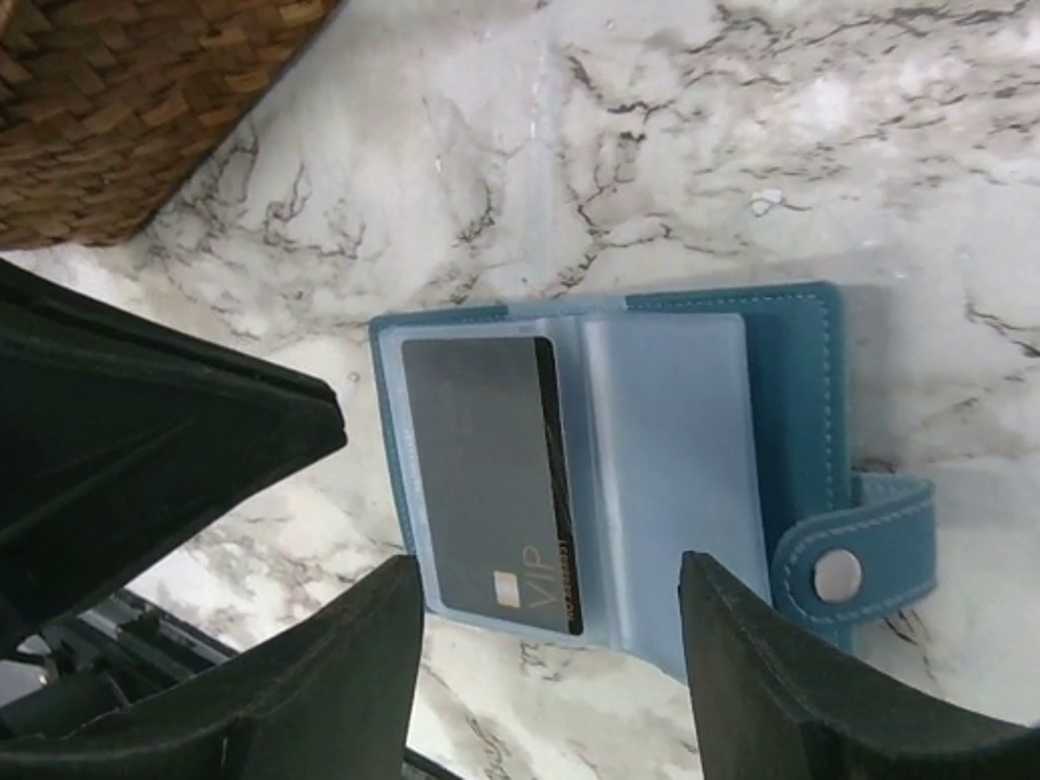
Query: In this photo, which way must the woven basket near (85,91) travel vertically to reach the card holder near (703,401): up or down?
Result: down
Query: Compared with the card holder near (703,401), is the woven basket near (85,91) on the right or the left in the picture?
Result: left
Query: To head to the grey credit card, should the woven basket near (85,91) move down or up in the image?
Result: down
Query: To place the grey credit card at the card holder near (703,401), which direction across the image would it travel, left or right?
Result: right
